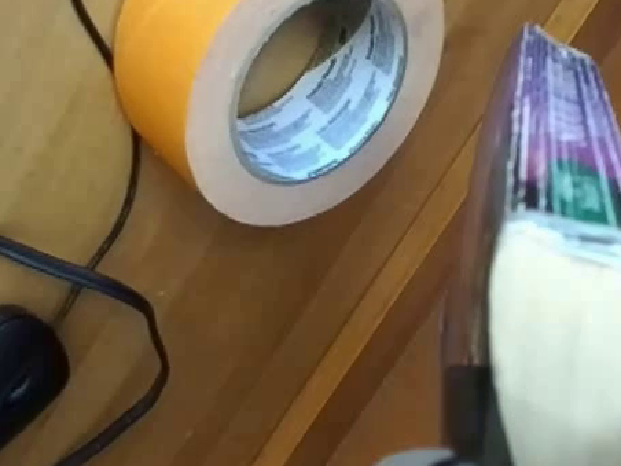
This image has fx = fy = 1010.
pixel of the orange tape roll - x=223, y=10
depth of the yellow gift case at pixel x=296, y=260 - no yellow gift case in this image
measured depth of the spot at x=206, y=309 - 0.49 meters
